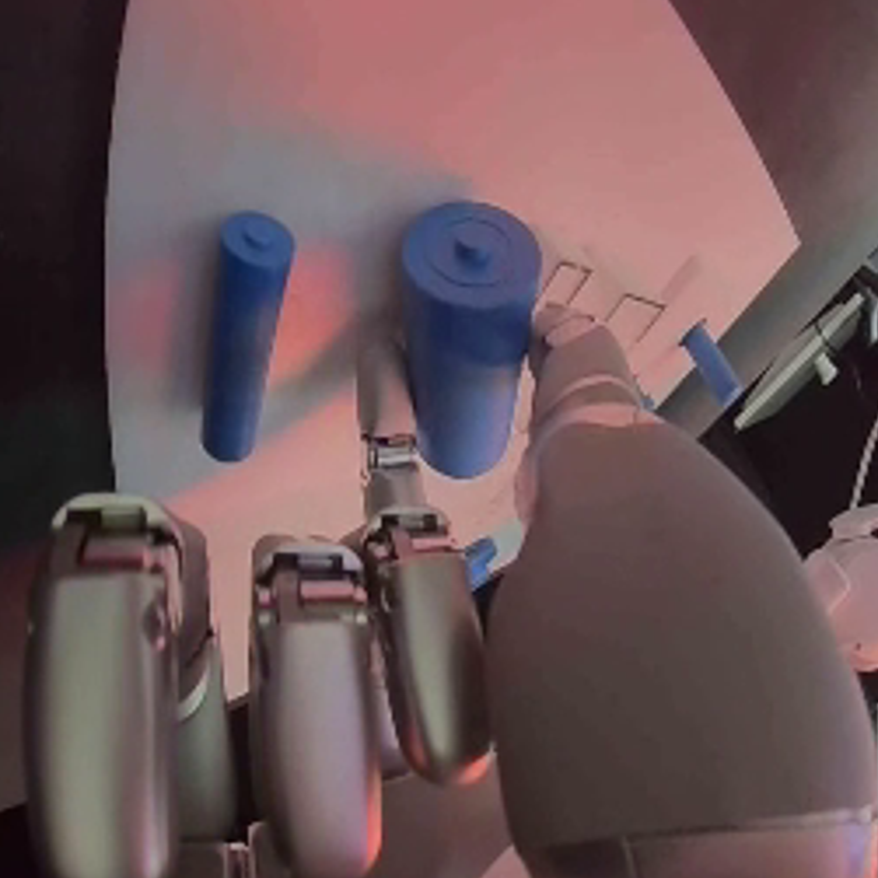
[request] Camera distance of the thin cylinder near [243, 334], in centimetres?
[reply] 8.3cm.
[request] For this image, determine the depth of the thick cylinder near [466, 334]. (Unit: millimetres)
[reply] 107mm.
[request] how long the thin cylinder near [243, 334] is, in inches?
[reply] 1.9in.
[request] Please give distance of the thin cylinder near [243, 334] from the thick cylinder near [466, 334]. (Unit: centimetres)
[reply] 5.0cm.
